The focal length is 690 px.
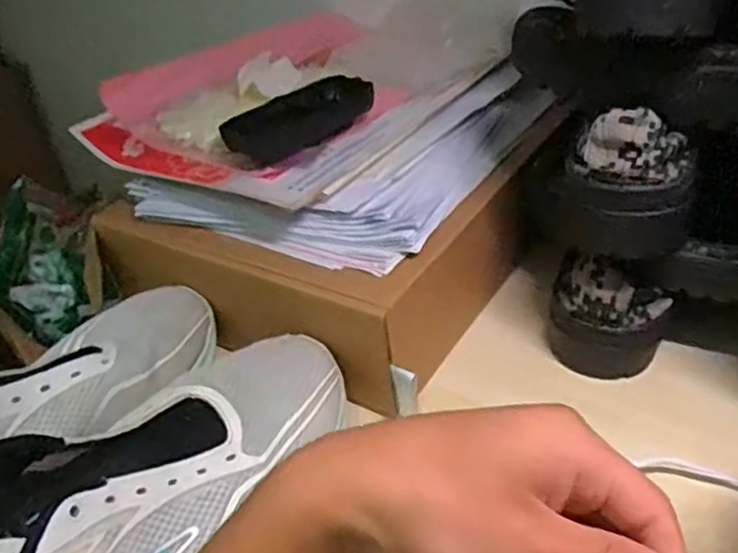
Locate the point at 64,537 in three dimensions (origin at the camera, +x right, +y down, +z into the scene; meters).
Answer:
(-0.124, 0.107, 0.283)

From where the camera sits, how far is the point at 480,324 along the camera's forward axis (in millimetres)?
489

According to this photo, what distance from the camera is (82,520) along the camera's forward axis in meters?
0.29

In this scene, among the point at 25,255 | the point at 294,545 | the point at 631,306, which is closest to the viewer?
the point at 294,545

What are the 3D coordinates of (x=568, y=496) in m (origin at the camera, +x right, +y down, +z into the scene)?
(0.066, 0.073, 0.226)

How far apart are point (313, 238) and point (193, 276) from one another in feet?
0.35

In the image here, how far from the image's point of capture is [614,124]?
0.35 m

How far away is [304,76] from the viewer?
0.57 meters

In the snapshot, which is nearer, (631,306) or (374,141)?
(631,306)

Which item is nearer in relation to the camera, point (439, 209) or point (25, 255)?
point (439, 209)

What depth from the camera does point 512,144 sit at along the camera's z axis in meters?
0.52

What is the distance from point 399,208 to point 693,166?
0.17 metres

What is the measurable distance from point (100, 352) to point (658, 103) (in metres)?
0.34

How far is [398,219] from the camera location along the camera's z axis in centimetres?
41.7

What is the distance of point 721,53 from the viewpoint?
1.057 feet

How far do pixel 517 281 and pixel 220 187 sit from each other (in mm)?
229

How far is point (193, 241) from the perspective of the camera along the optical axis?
48.2 centimetres

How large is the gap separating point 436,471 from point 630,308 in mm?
230

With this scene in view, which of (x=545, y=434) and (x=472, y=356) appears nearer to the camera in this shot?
(x=545, y=434)

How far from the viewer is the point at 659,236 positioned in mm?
381

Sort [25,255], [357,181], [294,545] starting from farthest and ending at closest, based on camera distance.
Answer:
[25,255]
[357,181]
[294,545]

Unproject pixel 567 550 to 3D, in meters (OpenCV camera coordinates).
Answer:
(0.063, 0.086, 0.215)

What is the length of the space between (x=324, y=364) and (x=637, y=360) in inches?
7.76
